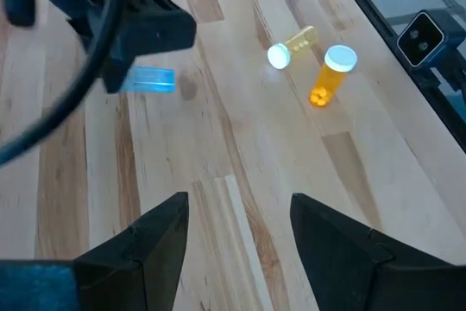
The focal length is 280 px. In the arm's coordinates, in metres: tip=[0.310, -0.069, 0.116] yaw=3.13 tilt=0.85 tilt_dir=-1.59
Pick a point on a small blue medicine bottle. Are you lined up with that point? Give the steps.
Small blue medicine bottle: at (149, 79)
Going straight down, the gripper lands at: (231, 261)
Gap right in the image ≈ -0.077 m
Gap up in the image ≈ 0.164 m
Image right, in the arm's axes = (cos(yaw), sin(yaw)) = (cos(3.13), sin(3.13)) = (-1.000, 0.012)
Image up, in the arm's axes = (-sin(yaw), cos(yaw)) = (-0.012, -1.000)
Move = gap right × image right + gap up × image up = -0.077 × (-1.000, 0.012) + 0.164 × (-0.012, -1.000) = (0.075, -0.165) m
New position = tip + move = (0.310, -0.069) + (0.075, -0.165) = (0.385, -0.234) m
Distance to move = √(0.075² + (-0.165)²) = 0.181 m
Lined up (within 0.02 m)? 0.181 ≥ 0.02, so no
